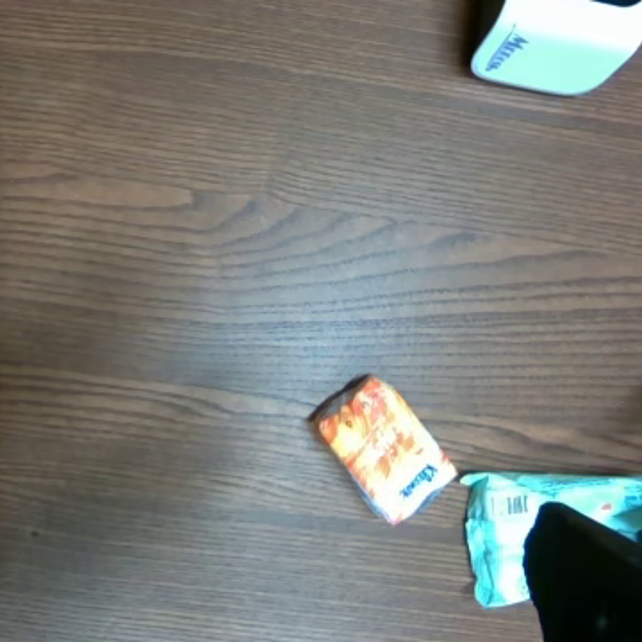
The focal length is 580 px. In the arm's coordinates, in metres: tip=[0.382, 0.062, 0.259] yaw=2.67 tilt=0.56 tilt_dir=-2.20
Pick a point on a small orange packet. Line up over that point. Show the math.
Small orange packet: at (382, 444)
Spot straight below the gripper: (203, 417)
Offset right in the image: about 0.104 m
Offset up in the image: about -0.014 m
Image right, in the arm's axes = (cos(yaw), sin(yaw)) = (cos(2.67), sin(2.67)) = (-0.891, 0.454)
Image up, in the arm's axes = (-sin(yaw), cos(yaw)) = (-0.454, -0.891)
Move = offset right * image right + offset up * image up = 0.104 * (-0.891, 0.454) + (-0.014) * (-0.454, -0.891) = (-0.086, 0.060) m
New position = tip + move = (0.382, 0.062) + (-0.086, 0.060) = (0.296, 0.122) m
Length of the move = sqrt((-0.086)^2 + 0.060^2) = 0.105 m
Lined up to begin with (within 0.02 m)? 0.105 >= 0.02, so no
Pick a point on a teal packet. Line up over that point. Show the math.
Teal packet: at (625, 502)
Spot straight below the gripper: (203, 417)
Offset right in the image: about 0.254 m
Offset up in the image: about -0.049 m
Image right, in the arm's axes = (cos(yaw), sin(yaw)) = (cos(2.67), sin(2.67)) = (-0.891, 0.454)
Image up, in the arm's axes = (-sin(yaw), cos(yaw)) = (-0.454, -0.891)
Move = offset right * image right + offset up * image up = 0.254 * (-0.891, 0.454) + (-0.049) * (-0.454, -0.891) = (-0.204, 0.159) m
New position = tip + move = (0.382, 0.062) + (-0.204, 0.159) = (0.178, 0.221) m
Length of the move = sqrt((-0.204)^2 + 0.159^2) = 0.259 m
Lined up to begin with (within 0.02 m)? 0.259 >= 0.02, so no
